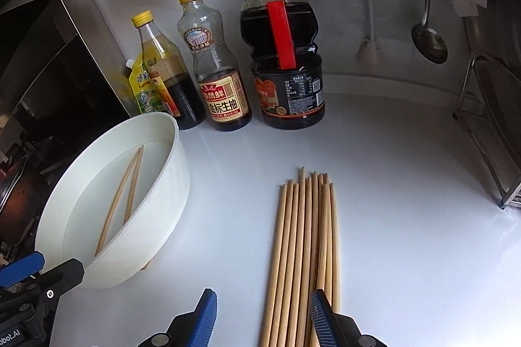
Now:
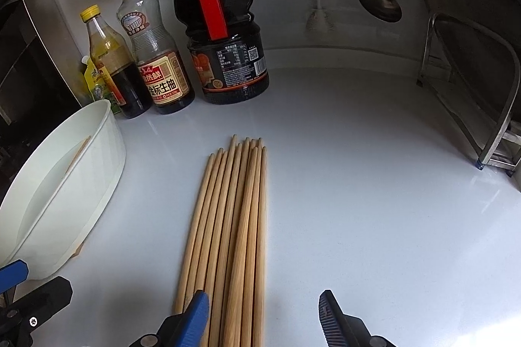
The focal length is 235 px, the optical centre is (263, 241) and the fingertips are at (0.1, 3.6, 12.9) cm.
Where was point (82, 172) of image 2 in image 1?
[161, 194]
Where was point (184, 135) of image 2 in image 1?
[246, 157]
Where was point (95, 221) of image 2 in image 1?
[165, 240]
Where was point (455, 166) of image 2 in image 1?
[480, 205]
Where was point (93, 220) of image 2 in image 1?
[164, 239]
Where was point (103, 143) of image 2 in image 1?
[177, 164]
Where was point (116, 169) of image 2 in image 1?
[185, 189]
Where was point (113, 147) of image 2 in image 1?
[183, 167]
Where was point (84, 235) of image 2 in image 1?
[154, 252]
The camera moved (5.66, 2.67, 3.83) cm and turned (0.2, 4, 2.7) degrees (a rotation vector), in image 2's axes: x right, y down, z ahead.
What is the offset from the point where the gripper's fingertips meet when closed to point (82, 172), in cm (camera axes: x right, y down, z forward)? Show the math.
Same point in image 1: (161, 194)
Lens distortion: too large to triangulate
Depth: about 17.2 cm
Right of the camera: about -17.7 cm
Down from the camera: about -6.8 cm
Offset = (right, down, depth) - fingertips = (-17.7, -6.8, 17.2) - (0.1, 3.6, 12.9) = (-17.8, -10.4, 4.3) cm
Between the fingers? no
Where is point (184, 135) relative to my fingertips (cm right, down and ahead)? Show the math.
Same point in image 1: (246, 157)
Lens distortion: too large to triangulate
Depth: about 27.0 cm
Right of the camera: about -10.3 cm
Down from the camera: about -13.9 cm
Offset = (right, down, depth) - fingertips = (-10.3, -13.9, 27.0) - (0.1, 3.6, 12.9) = (-10.4, -17.5, 14.1) cm
Between the fingers? no
